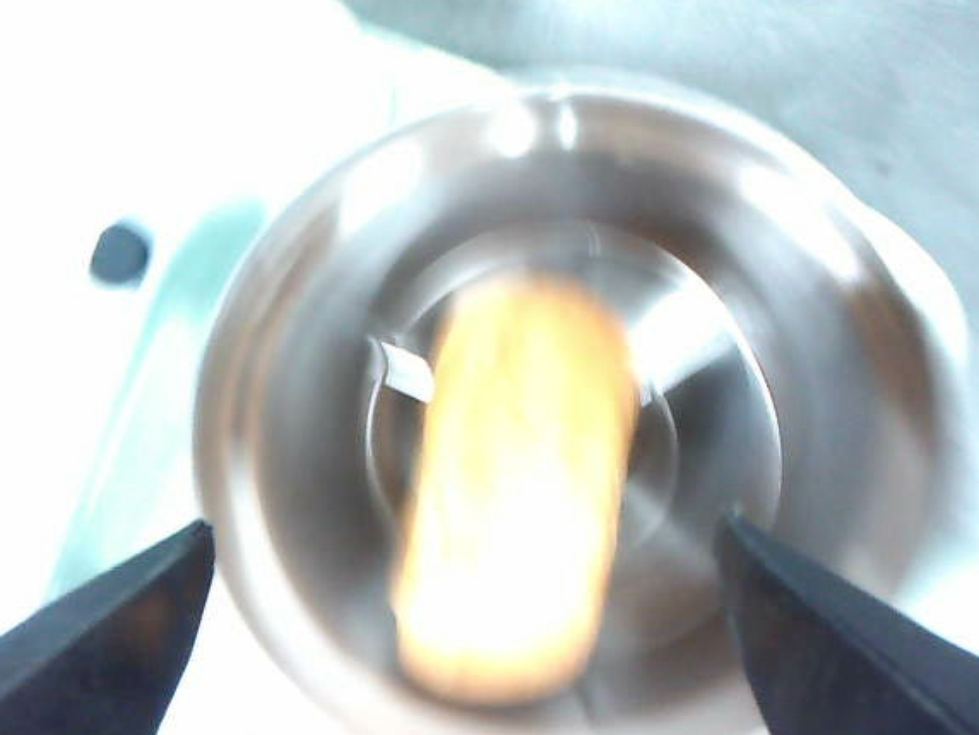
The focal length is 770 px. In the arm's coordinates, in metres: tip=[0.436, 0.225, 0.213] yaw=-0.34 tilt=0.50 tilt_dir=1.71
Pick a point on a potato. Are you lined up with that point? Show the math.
Potato: at (516, 480)
Where the gripper would land: (516, 509)
Error right in the image ≈ 0.000 m
Error up in the image ≈ 0.006 m
Image right, in the arm's axes = (cos(yaw), sin(yaw)) = (cos(-0.34), sin(-0.34)) = (0.943, -0.333)
Image up, in the arm's axes = (-sin(yaw), cos(yaw)) = (0.333, 0.943)
Move = error right · image right + error up · image up = 0.000 · (0.943, -0.333) + 0.006 · (0.333, 0.943) = (0.002, 0.006) m
Goal = tip + move = (0.436, 0.225) + (0.002, 0.006) = (0.438, 0.231) m
Distance to move = √(0.002² + 0.006²) = 0.006 m
Lined up (within 0.02 m)? 0.006 < 0.02, so yes
